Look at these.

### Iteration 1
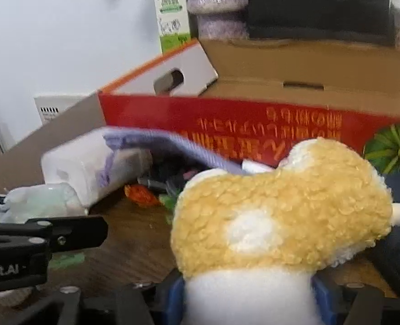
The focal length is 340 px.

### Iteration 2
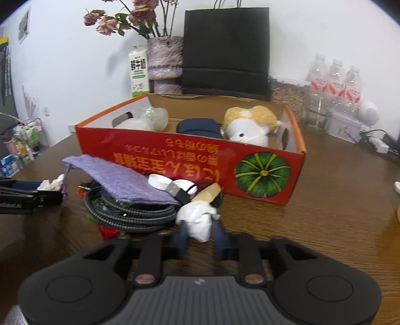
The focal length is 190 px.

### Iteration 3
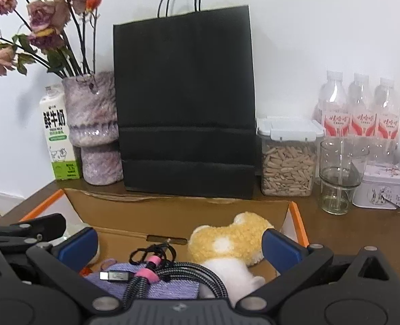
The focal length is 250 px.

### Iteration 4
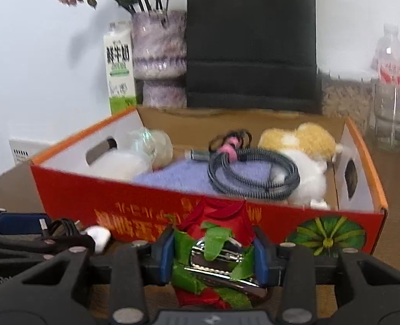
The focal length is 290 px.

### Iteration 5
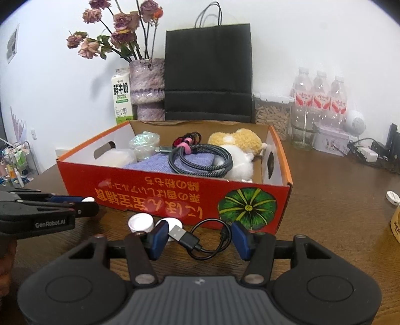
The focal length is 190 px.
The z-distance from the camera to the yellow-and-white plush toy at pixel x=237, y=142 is 31.0 centimeters.
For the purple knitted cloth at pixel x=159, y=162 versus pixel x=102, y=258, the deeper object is the purple knitted cloth at pixel x=159, y=162.
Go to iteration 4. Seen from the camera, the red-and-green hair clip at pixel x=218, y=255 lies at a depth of 11.6 centimeters.
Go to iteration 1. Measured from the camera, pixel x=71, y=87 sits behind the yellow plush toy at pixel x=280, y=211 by 103.5 centimeters.
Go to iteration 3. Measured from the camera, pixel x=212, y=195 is 45.9 centimeters away.
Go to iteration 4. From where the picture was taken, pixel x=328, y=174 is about 35.3 centimeters away.
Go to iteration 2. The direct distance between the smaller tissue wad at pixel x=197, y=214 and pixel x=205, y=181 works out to 7.6 centimeters.
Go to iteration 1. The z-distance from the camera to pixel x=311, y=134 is 25.5 centimeters.
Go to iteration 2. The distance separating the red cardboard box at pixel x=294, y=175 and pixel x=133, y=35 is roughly 81.7 centimeters.
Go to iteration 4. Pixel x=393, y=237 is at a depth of 23.2 centimeters.
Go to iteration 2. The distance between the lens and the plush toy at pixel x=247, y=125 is 28.4 centimeters.
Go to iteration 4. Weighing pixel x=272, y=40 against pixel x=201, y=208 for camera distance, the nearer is pixel x=201, y=208.
